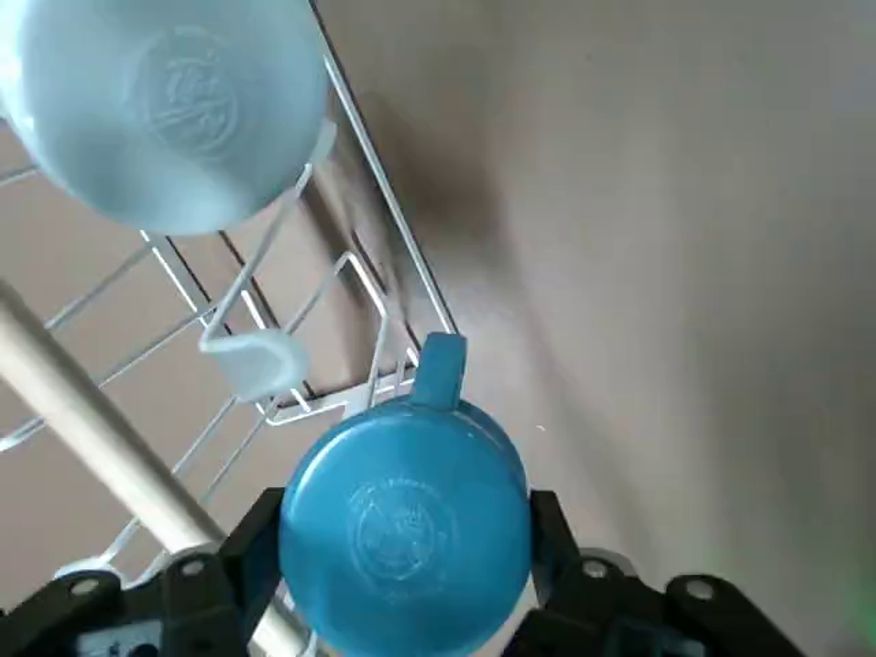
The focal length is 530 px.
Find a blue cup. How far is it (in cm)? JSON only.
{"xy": [405, 535], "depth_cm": 12.3}
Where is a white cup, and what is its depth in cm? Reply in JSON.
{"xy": [178, 101], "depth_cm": 10.7}
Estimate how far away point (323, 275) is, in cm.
29.6
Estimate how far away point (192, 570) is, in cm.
10.1
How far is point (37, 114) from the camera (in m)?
0.09
